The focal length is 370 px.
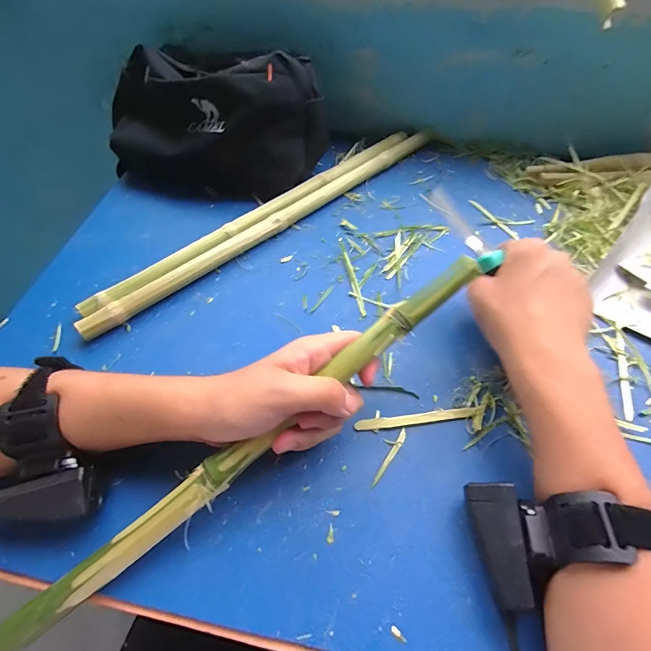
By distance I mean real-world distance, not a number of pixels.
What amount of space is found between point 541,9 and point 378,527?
0.56m

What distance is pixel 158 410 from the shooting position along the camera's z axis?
0.811ft

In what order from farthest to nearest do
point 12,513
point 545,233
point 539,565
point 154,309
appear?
point 545,233, point 154,309, point 12,513, point 539,565

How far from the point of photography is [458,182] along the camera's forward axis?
0.49 meters

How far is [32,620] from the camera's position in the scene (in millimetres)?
220

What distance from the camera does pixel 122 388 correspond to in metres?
0.25

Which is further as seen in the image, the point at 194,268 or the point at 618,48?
the point at 618,48

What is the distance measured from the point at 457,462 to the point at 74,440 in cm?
27.9

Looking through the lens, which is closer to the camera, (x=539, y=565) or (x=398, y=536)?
(x=539, y=565)

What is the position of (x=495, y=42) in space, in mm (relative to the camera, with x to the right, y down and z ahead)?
(207, -346, 446)

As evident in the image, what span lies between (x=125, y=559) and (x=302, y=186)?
1.338 ft

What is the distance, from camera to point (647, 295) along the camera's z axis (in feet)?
1.22

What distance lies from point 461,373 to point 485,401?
3.3 centimetres

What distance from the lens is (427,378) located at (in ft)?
1.08

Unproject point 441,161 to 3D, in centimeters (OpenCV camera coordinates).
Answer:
(16.4, -23.3, 51.8)

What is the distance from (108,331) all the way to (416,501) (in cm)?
31.5

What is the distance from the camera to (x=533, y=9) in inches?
16.29

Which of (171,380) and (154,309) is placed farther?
(154,309)

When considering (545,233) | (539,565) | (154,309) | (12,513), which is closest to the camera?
(539,565)

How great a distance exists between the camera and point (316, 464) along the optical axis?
28.7cm

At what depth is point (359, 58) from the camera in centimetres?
47.2

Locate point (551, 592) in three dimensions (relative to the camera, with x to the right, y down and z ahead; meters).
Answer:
(0.133, 0.157, 0.215)

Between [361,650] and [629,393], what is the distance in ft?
0.97
